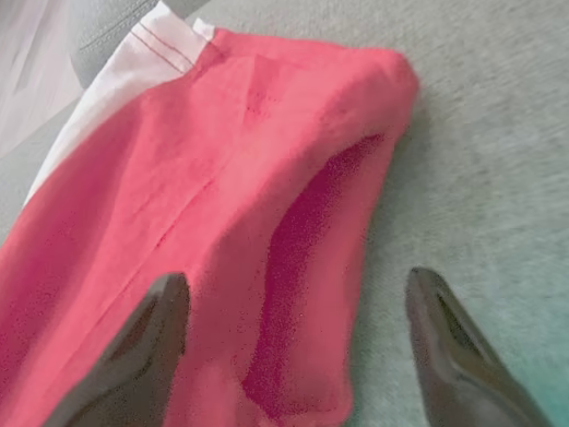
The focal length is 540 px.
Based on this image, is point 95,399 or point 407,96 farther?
point 407,96

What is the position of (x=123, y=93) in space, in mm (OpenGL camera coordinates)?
(-60, 45, -207)

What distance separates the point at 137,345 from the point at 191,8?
43.7 cm

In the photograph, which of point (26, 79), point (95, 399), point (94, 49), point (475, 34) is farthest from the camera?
point (26, 79)

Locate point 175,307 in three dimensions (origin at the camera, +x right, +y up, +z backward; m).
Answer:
(-0.020, -0.017, -0.098)

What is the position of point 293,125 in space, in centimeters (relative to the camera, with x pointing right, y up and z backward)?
(0.2, 2.1, -13.0)

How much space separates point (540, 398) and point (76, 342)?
0.434ft

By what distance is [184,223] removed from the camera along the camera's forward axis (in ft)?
0.55

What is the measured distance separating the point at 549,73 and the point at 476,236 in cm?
4.4

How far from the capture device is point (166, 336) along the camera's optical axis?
92 millimetres

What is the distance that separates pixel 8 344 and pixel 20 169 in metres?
0.20

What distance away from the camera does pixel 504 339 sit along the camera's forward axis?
106mm

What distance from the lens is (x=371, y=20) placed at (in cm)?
18.4

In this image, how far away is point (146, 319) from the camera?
0.306 ft

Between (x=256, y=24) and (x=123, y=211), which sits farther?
(x=256, y=24)

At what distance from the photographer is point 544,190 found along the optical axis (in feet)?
0.38

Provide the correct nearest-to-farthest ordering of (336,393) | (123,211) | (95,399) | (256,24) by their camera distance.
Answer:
(95,399) < (336,393) < (123,211) < (256,24)

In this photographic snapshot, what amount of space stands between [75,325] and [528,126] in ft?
0.47

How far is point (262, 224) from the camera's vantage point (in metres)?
0.12

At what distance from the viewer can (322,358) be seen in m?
0.12

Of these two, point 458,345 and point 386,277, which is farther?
point 386,277

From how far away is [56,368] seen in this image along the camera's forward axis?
0.543 feet

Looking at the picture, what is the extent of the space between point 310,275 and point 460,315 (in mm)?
44
